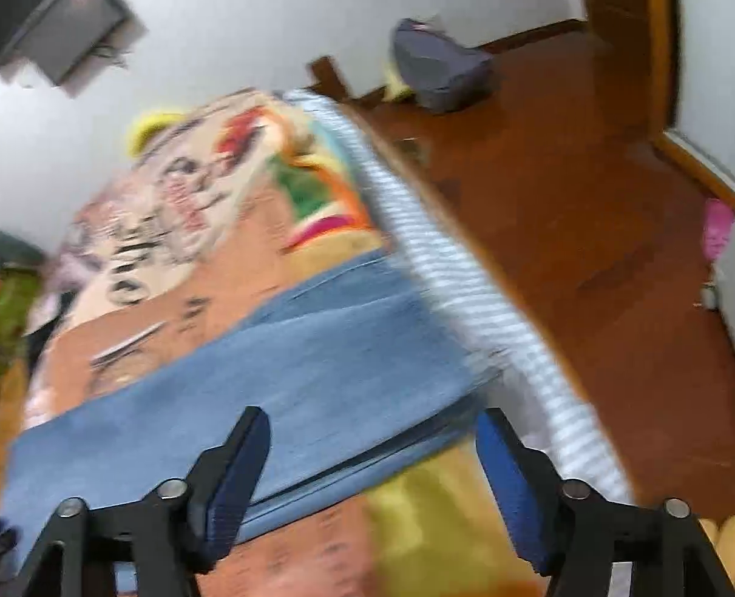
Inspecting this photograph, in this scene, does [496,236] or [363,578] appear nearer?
[363,578]

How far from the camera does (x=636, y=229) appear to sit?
0.774m

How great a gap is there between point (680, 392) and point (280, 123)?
0.877 meters

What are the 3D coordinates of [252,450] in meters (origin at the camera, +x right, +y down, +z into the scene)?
(-0.031, 0.041, 0.093)

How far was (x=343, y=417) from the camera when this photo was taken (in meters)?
0.194

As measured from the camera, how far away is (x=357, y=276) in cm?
27.3

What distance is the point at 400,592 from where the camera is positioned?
0.134m

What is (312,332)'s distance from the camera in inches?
9.25

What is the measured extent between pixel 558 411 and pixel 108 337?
526 mm

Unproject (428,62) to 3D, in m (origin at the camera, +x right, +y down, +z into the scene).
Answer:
(0.224, -0.883, 1.185)

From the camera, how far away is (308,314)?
25.3cm

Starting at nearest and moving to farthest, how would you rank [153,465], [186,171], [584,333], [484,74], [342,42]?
1. [153,465]
2. [186,171]
3. [584,333]
4. [484,74]
5. [342,42]

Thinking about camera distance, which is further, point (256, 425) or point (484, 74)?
point (484, 74)

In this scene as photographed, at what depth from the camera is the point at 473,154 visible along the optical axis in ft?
3.670

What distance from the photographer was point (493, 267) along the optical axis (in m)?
0.460

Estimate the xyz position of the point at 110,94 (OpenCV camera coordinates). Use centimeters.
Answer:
(-101.9, -83.8, 107.4)

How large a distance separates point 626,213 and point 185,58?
1.590 meters

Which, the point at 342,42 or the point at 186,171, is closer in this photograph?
the point at 186,171

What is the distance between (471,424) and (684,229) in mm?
957

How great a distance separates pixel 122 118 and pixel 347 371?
1592mm

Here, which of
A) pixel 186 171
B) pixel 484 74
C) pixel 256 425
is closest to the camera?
pixel 256 425

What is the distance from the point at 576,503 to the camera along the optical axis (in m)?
0.064

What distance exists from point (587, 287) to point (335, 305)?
72.9 centimetres
